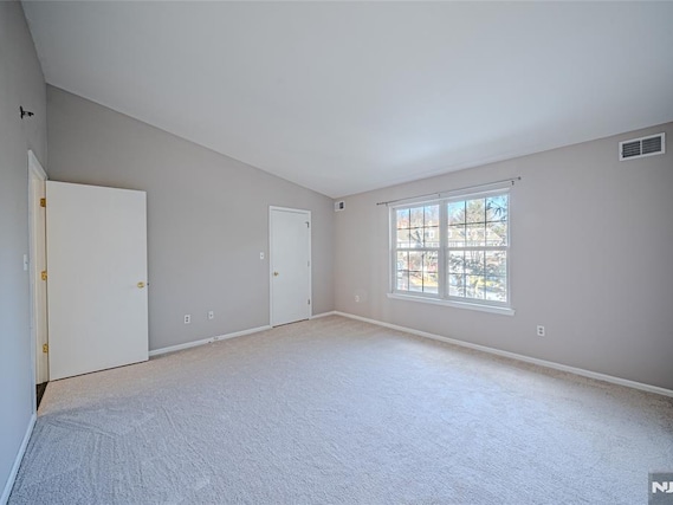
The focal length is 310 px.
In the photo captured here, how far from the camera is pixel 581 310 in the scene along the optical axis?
3.03m

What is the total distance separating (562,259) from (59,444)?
14.8 feet

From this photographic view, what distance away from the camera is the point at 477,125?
2.95m

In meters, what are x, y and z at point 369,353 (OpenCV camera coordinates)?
(0.42, 1.25, 3.85)

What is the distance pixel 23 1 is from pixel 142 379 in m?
3.22

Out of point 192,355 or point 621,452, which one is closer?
point 621,452

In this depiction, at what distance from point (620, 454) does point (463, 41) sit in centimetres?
281

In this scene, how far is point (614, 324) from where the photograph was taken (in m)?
2.83

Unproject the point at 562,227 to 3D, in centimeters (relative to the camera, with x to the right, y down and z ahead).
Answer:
(236, -26, 314)

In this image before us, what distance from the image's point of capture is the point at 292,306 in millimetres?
5425

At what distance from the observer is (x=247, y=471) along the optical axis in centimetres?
184

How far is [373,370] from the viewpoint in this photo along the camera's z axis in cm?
329

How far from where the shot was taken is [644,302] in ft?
8.78

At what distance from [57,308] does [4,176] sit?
1.91 metres

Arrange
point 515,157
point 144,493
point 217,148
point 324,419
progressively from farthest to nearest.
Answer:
point 217,148 → point 515,157 → point 324,419 → point 144,493

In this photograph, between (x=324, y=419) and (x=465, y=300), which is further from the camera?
(x=465, y=300)

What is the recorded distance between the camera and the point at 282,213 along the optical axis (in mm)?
5284

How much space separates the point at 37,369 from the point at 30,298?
1262 millimetres

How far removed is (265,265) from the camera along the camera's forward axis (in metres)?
5.05

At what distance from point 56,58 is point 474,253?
4798 millimetres

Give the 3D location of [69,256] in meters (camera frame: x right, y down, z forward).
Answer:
(-2.76, 0.03, 3.28)

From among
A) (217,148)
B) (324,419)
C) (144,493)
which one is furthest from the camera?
(217,148)

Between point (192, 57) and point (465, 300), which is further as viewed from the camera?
point (465, 300)
